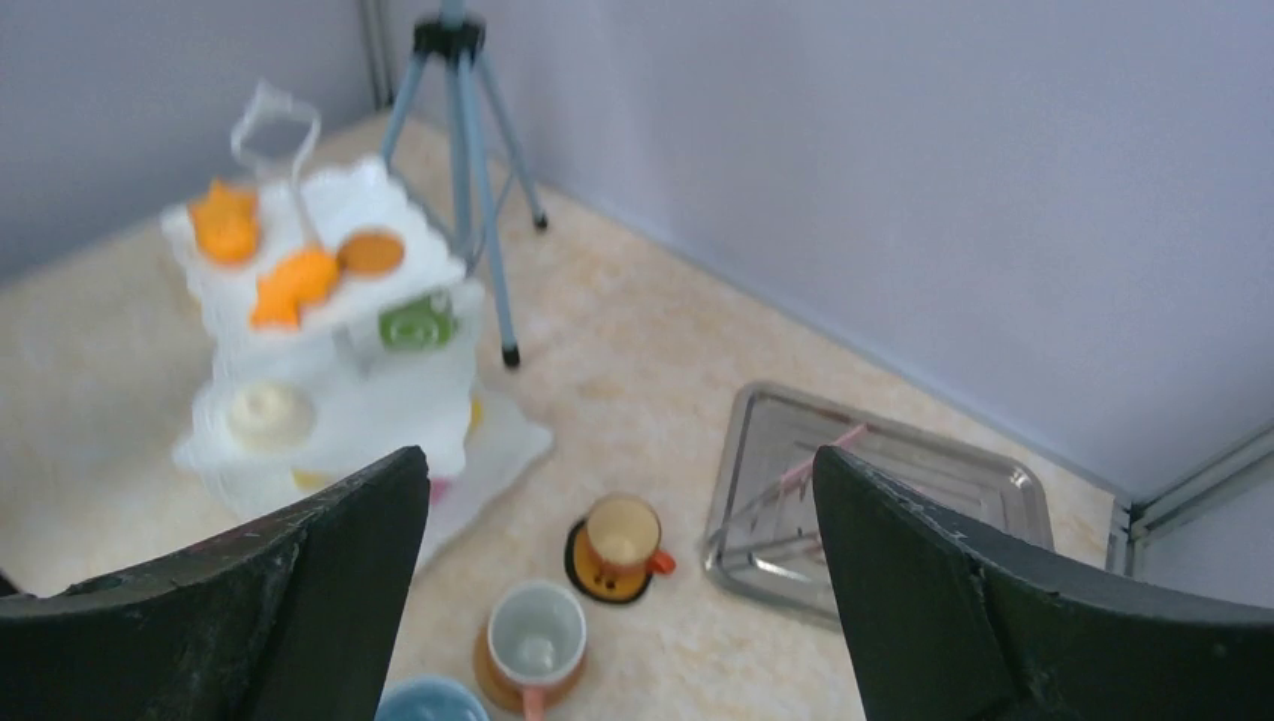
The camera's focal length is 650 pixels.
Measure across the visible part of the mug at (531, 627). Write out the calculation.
Real size ~ 7.5 cm
Opposite edges: (509, 592), (567, 683)
Size in the image = sqrt((567 - 509)**2 + (683 - 592)**2) = 108 px
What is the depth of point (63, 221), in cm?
73.4
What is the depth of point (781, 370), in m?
0.772
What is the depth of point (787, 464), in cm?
68.5
